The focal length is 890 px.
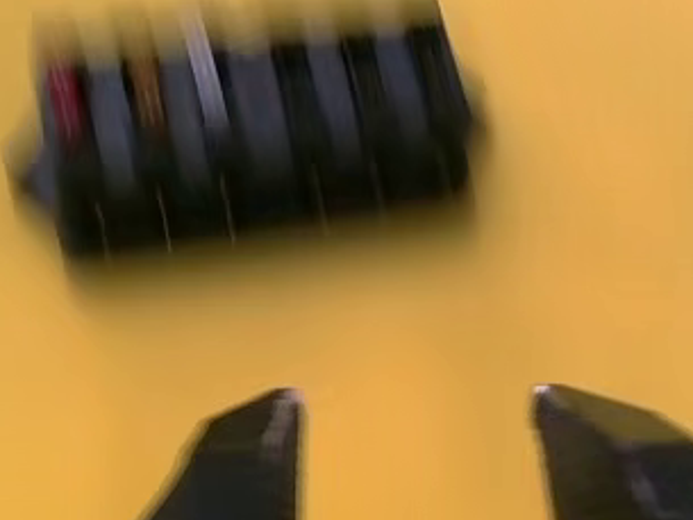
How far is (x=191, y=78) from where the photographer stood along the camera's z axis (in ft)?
0.663

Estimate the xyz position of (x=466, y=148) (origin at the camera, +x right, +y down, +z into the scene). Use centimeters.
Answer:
(2.8, -2.6, 21.2)

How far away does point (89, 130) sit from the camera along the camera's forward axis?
192 millimetres

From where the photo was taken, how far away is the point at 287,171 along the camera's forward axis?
0.199m

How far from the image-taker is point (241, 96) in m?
0.202

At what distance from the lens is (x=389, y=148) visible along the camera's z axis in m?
0.204

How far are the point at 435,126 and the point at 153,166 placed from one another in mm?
64

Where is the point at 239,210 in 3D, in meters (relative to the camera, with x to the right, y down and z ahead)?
(-0.024, -0.011, 0.197)

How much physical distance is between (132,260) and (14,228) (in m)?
0.027

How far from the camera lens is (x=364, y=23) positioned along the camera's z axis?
21.7cm

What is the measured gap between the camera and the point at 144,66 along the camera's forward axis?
0.202 metres

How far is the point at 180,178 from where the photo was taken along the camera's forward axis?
19.2 cm

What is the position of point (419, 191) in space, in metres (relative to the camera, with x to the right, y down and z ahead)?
(0.016, -0.015, 0.208)

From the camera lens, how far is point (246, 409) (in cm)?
8.9
